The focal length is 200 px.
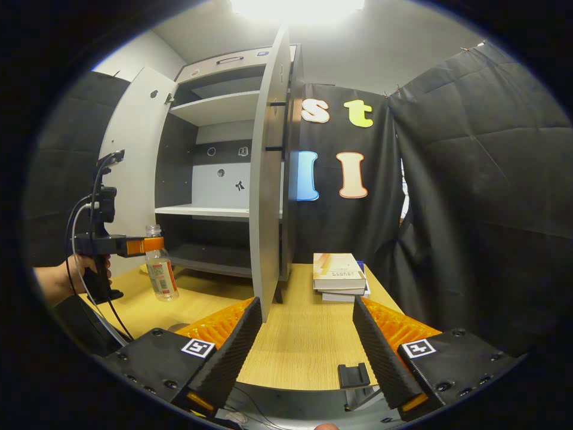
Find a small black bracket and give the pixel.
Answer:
(354, 375)

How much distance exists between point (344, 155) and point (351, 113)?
1.189 feet

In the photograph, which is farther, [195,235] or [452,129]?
[195,235]

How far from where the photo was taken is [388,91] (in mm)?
998

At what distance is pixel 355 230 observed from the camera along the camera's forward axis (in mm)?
990

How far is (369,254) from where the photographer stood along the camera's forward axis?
3.202ft

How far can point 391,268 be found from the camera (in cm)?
93.5

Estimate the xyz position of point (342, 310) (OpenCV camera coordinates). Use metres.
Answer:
(0.178, 0.363, 0.537)

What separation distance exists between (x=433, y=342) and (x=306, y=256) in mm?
954

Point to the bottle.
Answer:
(161,275)

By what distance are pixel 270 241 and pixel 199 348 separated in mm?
318

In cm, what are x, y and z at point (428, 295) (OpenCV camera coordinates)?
(65.5, 43.2, 63.0)

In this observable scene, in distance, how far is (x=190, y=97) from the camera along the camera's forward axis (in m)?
0.601

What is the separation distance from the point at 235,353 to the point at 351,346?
1.520 ft

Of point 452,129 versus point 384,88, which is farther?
point 384,88

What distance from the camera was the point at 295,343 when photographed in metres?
0.392

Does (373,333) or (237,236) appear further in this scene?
(237,236)

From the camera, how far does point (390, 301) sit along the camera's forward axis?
576mm

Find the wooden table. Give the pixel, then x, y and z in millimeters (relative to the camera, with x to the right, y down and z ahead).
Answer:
(307, 334), at (48, 377, 428)

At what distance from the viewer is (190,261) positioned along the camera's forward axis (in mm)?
624
